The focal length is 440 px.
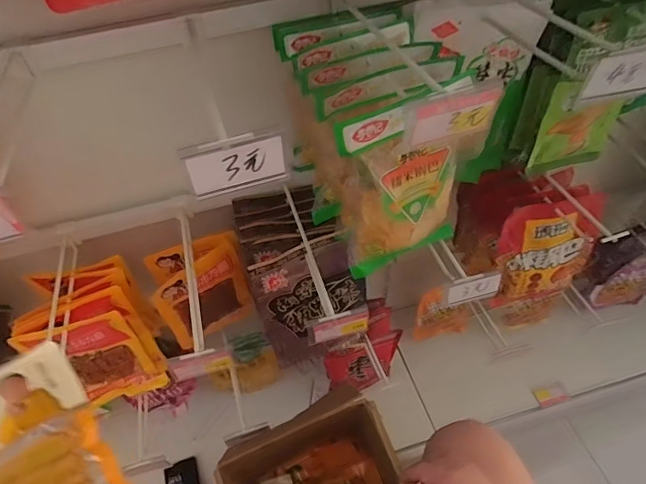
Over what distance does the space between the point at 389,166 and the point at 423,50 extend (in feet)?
0.563

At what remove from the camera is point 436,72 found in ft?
1.477

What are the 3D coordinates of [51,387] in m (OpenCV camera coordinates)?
(-0.230, 0.124, 0.366)

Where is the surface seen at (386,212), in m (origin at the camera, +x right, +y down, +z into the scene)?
(0.067, -0.032, 0.473)

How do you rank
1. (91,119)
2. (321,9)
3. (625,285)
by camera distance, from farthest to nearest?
(625,285) > (91,119) > (321,9)

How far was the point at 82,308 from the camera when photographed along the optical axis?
639 mm

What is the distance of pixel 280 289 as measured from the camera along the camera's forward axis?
69.5cm

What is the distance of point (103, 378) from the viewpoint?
28.14 inches

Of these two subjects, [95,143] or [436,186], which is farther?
[95,143]

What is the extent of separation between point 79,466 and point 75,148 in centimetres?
46.0

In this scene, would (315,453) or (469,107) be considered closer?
(469,107)

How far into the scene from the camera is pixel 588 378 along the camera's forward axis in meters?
1.288

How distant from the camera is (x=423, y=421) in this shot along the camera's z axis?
1.109 m

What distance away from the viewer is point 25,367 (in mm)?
349

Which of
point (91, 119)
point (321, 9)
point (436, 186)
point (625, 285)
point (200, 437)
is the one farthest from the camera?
point (625, 285)

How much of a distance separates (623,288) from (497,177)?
0.761m

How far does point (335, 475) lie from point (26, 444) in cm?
69.2

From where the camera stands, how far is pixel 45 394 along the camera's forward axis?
1.203ft

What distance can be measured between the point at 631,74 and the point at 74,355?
29.89 inches

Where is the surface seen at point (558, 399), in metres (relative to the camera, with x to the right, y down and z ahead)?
(0.614, 0.411, 1.187)

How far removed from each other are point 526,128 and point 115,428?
3.357 ft

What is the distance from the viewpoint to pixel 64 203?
2.253 ft

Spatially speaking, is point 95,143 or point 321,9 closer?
point 321,9
